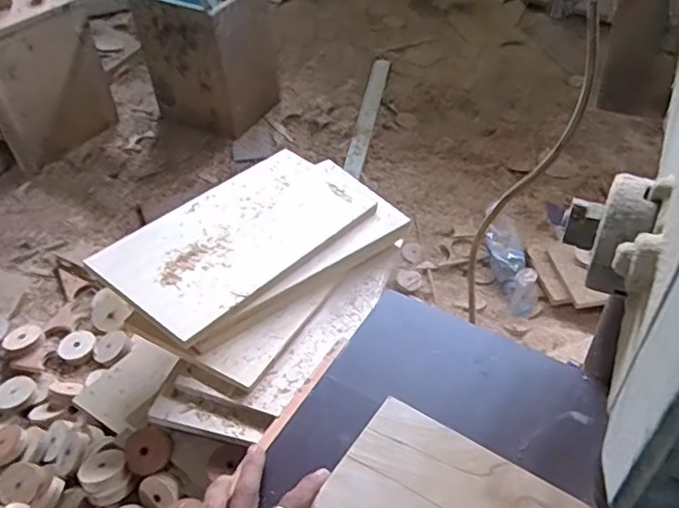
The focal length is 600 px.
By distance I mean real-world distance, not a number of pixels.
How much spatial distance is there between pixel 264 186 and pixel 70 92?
723mm

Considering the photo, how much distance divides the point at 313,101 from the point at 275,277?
889mm

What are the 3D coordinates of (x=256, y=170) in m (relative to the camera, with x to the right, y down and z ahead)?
(-0.149, -0.151, 1.116)

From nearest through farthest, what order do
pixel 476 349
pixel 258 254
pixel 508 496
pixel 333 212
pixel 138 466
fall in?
pixel 508 496
pixel 476 349
pixel 138 466
pixel 258 254
pixel 333 212

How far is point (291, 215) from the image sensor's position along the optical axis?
1.04m

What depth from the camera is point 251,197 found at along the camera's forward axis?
105.9cm

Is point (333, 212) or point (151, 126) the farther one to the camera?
point (151, 126)

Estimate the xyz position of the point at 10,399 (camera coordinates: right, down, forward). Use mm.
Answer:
(-548, 246, 1024)

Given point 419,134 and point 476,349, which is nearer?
point 476,349

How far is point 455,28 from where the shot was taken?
208.6cm

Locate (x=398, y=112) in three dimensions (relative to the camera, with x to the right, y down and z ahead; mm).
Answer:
(165, -390, 1678)

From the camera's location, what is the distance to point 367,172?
150.3cm

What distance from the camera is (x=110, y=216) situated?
1.39m

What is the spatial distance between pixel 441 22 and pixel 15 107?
1362mm

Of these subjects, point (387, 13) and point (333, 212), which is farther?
point (387, 13)

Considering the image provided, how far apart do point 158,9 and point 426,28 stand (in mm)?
967

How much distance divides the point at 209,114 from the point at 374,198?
636mm

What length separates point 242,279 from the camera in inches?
35.46

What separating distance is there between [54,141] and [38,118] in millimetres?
80

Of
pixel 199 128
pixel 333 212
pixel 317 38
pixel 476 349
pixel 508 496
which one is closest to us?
pixel 508 496

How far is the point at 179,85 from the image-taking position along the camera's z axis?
155.2cm

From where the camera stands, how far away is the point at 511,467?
1.451ft

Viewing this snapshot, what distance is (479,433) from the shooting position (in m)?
0.49
